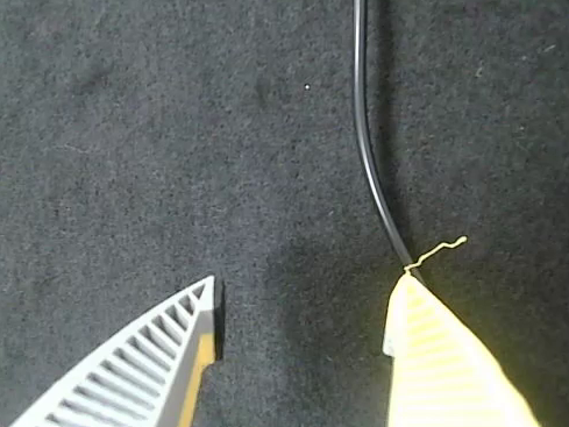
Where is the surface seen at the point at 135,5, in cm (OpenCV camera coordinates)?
(-4.6, -6.4, 16.0)

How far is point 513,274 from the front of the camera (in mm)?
134

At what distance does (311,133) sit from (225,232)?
0.121 ft

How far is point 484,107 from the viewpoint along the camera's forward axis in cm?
13.7

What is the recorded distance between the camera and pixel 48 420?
0.266ft

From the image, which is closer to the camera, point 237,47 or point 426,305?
point 426,305

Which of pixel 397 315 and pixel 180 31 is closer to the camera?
pixel 397 315

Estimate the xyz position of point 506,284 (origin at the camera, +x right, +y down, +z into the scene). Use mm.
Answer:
(54, 17, 134)

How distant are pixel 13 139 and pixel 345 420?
13.3 centimetres

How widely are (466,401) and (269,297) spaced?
0.066m

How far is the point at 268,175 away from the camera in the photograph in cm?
14.8

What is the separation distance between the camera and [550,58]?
0.440 feet

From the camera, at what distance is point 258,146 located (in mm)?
149

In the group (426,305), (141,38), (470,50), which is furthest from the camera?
(141,38)

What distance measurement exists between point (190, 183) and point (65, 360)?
0.067 metres

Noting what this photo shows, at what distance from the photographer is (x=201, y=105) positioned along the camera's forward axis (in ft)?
0.504

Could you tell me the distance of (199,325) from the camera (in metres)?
0.106
